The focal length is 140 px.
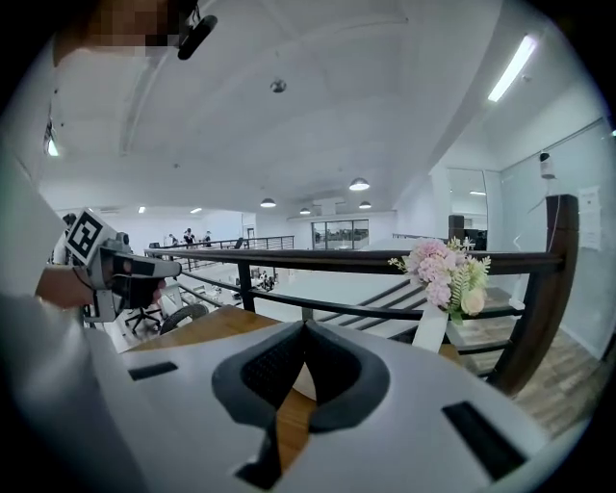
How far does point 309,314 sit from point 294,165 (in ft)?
13.117

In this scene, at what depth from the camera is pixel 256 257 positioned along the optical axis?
0.679 metres

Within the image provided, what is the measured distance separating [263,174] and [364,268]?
16.069 ft

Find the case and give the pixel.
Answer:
(301,382)

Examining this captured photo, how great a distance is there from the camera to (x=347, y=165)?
12.907 ft

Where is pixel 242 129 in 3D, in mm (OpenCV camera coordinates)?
(-1375, -2531, 2419)

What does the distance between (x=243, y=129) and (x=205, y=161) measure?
1.608m

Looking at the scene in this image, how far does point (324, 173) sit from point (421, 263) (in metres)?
4.925

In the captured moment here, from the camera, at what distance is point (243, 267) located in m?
0.757

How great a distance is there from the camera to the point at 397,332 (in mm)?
1555

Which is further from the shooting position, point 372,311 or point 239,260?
point 239,260

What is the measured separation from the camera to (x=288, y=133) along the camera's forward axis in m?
2.738

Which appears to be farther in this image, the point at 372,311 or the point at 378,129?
the point at 378,129

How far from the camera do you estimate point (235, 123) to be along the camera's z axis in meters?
2.218

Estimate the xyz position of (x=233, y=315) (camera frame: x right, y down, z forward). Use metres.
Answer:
(-0.353, 0.319, 0.620)

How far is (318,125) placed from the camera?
2.542 meters

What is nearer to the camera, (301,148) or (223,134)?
(223,134)

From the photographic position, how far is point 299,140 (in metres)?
2.979
